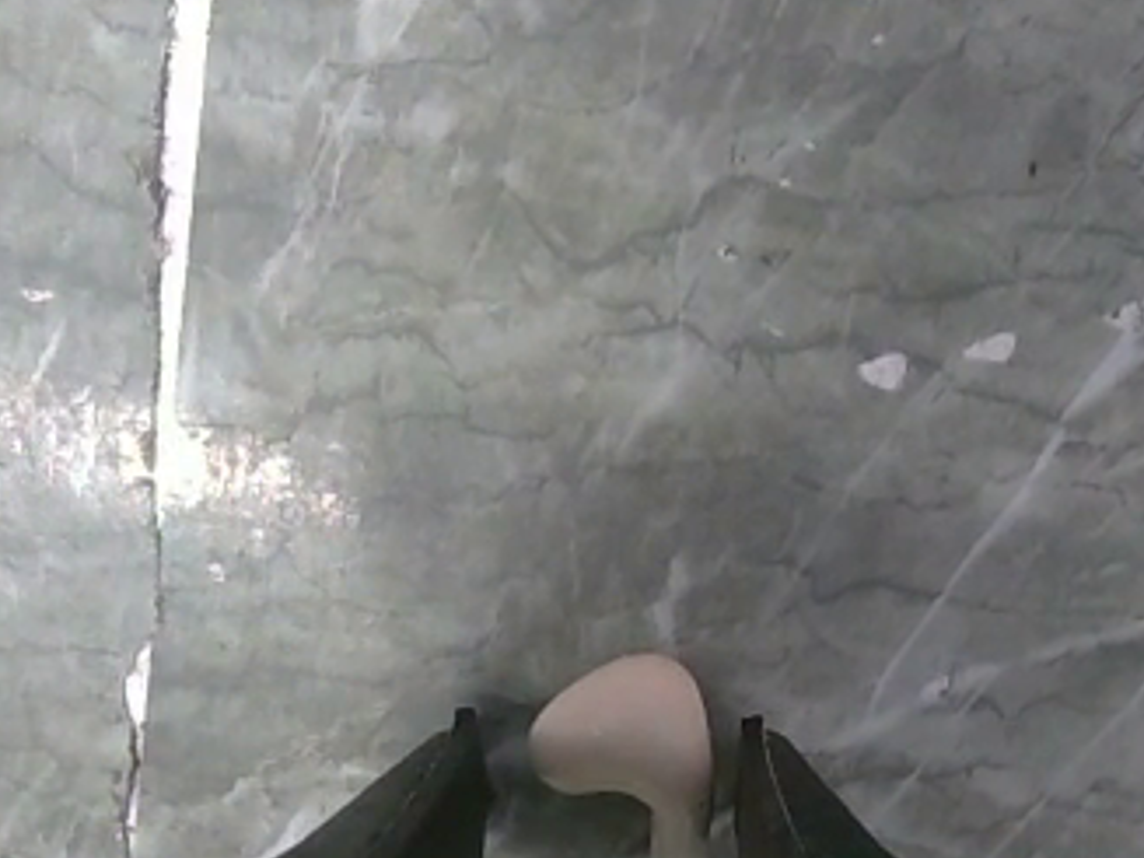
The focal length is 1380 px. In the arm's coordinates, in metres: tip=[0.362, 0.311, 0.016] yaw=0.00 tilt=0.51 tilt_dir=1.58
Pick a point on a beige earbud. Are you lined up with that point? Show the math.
Beige earbud: at (620, 733)
Going straight down, the gripper lands at: (602, 758)
Gap right in the picture ≈ 0.002 m
Gap up in the picture ≈ 0.006 m
Picture right, in the arm's axes = (cos(yaw), sin(yaw)) = (cos(0.00), sin(0.00)) = (1.000, 0.000)
Picture up, in the arm's axes = (-sin(yaw), cos(yaw)) = (0.000, 1.000)
Move = gap right × picture right + gap up × picture up = 0.002 × (1.000, 0.000) + 0.006 × (0.000, 1.000) = (0.002, 0.006) m
Goal = tip + move = (0.362, 0.311) + (0.002, 0.006) = (0.364, 0.317) m
Distance to move = √(0.002² + 0.006²) = 0.006 m
Lined up (within 0.02 m)? 0.006 < 0.02, so yes
